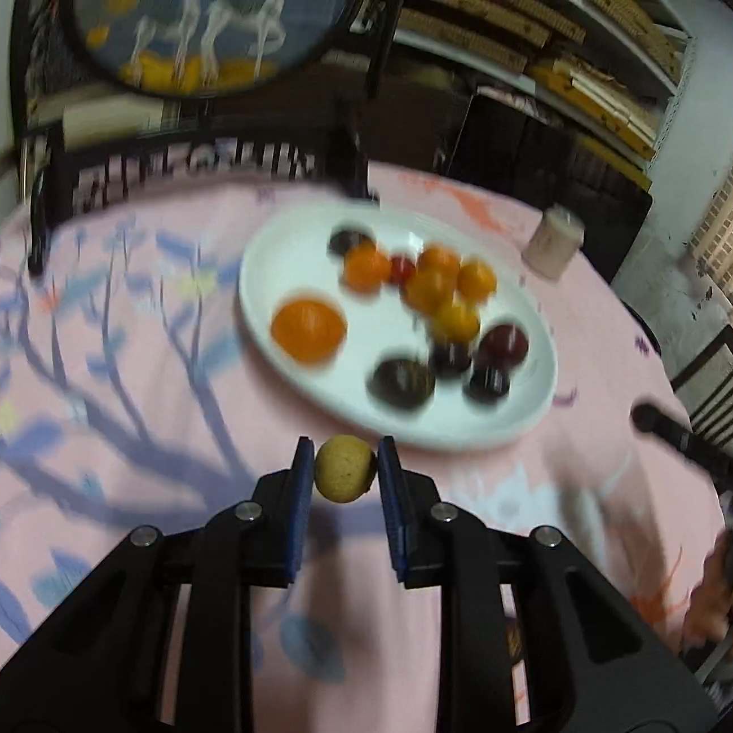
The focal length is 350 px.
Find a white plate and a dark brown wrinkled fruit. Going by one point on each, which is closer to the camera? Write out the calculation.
White plate: pixel (286, 260), depth: about 26.7 cm
Dark brown wrinkled fruit: pixel (401, 383), depth: about 19.7 cm
Depths: 19.7 < 26.7
Closer: dark brown wrinkled fruit
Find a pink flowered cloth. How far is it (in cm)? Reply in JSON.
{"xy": [91, 403], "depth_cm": 17.1}
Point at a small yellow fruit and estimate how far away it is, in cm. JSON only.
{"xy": [345, 459], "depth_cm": 11.7}
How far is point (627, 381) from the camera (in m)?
0.304
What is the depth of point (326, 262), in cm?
29.1
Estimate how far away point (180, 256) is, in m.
0.266
